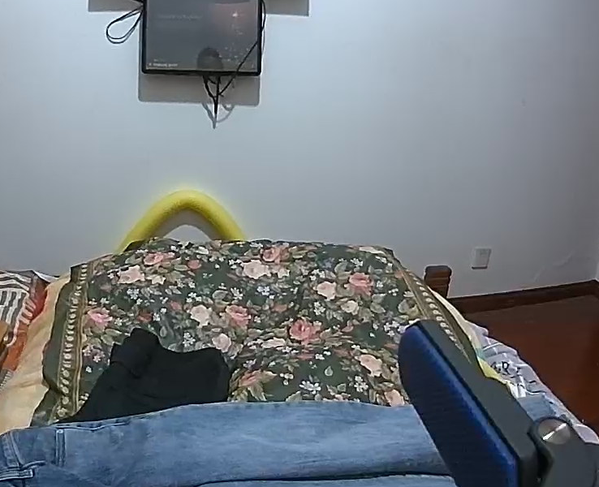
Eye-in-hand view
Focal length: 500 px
Looking at point (2, 189) and point (592, 117), the one further back is point (592, 117).
Looking at point (298, 226) and point (378, 273), the one further back is point (298, 226).
Looking at point (553, 7) and point (31, 446), the one further back is point (553, 7).
The z-distance from the camera to point (533, 301) is 8 ft.
The 3D distance between point (298, 226) and point (2, 189) comes to 4 ft.
